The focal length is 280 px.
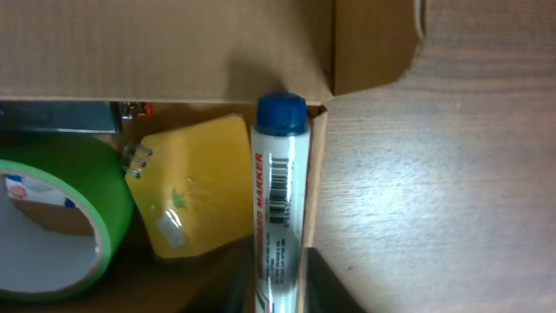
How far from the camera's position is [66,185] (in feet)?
0.441

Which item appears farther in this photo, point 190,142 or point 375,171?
point 375,171

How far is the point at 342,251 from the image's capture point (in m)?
0.240

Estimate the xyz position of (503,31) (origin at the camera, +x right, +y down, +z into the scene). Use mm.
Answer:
(147, -80, 180)

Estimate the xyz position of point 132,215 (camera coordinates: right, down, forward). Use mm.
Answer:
(-93, 39, 183)

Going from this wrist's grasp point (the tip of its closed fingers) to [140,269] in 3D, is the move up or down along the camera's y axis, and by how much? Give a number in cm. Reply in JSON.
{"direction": "down", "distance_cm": 4.6}

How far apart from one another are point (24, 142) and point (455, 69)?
0.262 meters

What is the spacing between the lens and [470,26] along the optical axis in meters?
0.176

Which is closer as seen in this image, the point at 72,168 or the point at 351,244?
the point at 72,168

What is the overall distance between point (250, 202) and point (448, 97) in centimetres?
15.4

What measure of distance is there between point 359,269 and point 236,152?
0.164 m

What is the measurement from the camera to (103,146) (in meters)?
0.169

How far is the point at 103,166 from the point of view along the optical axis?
158mm

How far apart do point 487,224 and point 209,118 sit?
25.5 centimetres

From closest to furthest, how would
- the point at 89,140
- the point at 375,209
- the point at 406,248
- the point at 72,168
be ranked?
1. the point at 72,168
2. the point at 89,140
3. the point at 375,209
4. the point at 406,248

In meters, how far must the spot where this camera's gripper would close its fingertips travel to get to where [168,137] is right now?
0.103

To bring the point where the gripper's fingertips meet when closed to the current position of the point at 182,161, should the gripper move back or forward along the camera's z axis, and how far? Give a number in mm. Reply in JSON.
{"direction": "forward", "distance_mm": 73}

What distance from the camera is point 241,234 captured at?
183 millimetres

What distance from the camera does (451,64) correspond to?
185mm

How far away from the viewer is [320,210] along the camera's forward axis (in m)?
0.219

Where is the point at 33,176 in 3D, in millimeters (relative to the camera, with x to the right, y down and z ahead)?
(-113, 10, 131)

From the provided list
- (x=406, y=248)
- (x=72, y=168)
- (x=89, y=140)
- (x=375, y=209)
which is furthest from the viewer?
(x=406, y=248)

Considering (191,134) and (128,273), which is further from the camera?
(128,273)

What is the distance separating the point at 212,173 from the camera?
0.172 m

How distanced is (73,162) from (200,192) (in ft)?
0.222

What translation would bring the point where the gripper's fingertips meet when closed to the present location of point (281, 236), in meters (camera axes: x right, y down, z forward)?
(0.002, -0.011, -0.011)

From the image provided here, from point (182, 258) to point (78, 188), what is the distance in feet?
0.267
